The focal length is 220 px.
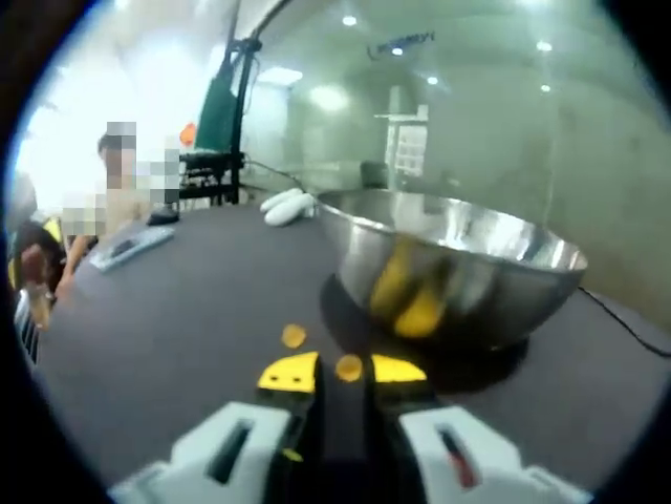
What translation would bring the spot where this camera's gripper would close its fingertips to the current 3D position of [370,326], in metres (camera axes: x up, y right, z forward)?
(0.002, 0.008, 0.032)

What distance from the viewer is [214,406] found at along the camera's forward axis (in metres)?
0.078

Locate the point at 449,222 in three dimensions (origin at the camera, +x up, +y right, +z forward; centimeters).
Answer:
(3.3, 10.6, 20.4)

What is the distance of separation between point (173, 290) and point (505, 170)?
55.4 cm

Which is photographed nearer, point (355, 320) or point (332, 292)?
point (355, 320)

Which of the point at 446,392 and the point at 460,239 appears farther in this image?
the point at 460,239

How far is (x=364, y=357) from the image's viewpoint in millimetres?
129

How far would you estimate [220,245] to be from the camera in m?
0.283

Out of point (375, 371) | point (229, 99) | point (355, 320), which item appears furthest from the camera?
point (229, 99)

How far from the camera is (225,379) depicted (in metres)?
0.097

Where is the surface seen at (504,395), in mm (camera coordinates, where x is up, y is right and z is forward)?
(-89, 101, 90)

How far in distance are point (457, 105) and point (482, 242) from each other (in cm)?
39.0

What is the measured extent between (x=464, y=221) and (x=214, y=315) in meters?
0.246

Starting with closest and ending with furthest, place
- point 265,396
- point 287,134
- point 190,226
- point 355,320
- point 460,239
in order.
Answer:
1. point 265,396
2. point 355,320
3. point 460,239
4. point 190,226
5. point 287,134

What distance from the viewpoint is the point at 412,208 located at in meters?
0.213

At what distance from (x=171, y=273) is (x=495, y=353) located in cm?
32.1

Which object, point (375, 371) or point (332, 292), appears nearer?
point (375, 371)

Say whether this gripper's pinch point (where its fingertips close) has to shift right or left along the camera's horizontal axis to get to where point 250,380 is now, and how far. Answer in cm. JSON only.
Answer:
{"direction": "left", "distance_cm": 6.4}

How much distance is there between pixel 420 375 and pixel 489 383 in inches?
2.76

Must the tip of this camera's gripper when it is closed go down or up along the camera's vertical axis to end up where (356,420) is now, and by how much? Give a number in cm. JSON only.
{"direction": "down", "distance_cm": 2.6}

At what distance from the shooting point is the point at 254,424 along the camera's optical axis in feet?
0.160

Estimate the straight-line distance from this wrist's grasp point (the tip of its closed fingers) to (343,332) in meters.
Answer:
0.026

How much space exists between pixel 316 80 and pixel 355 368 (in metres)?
0.955

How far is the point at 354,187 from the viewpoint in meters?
0.676

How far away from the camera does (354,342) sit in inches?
5.57

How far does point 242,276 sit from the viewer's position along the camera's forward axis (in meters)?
0.208

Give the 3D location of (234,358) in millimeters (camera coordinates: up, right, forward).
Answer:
(-64, -68, 113)
